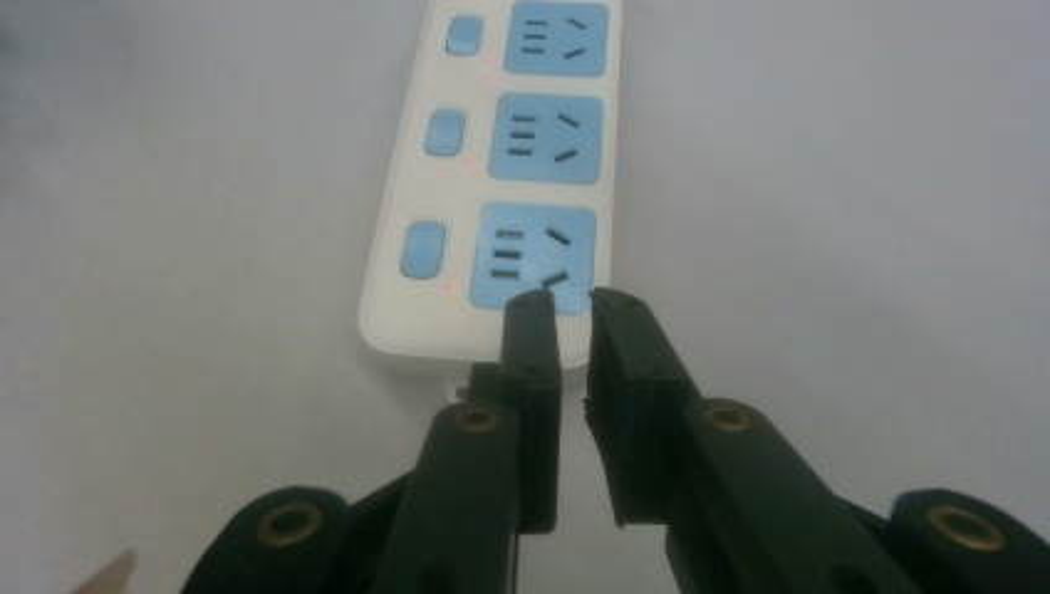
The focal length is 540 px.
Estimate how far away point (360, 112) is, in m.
0.215
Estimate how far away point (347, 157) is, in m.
0.207
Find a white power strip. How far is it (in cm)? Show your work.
Position in the image: (494, 228)
Endpoints: (390, 179), (613, 192)
Size in the image = √((613 - 390)² + (192 - 179)²) = 223 px
Actual size ≈ 7.0 cm
Depth = focal length · actual size / size in the image = 540 · 7.0 / 223 = 17.0 cm
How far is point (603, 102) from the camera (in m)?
0.177
